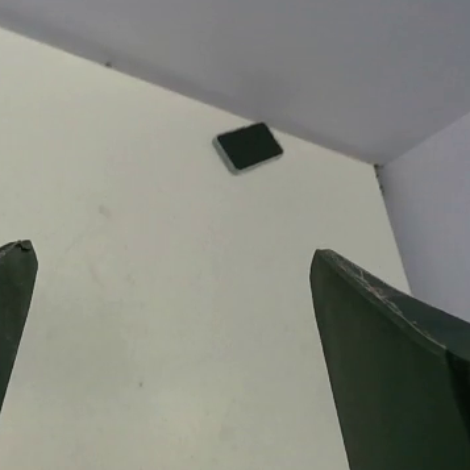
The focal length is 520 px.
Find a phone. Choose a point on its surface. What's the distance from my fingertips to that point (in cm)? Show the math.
Where the fingertips would meet: at (170, 257), depth: about 14.9 cm
Phone: at (248, 146), depth: about 89.7 cm
Ahead = object depth - fingertip depth = 89.7 - 14.9 = 74.8 cm
Right of the fingertips: about 10.9 cm
Down from the fingertips: about -10.6 cm
Distance = sqrt(ahead^2 + right^2 + down^2) = sqrt(74.8^2 + 10.9^2 + (-10.6)^2) = 76.3 cm
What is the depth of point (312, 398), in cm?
71.2
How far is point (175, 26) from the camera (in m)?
0.782
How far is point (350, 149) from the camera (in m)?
1.088
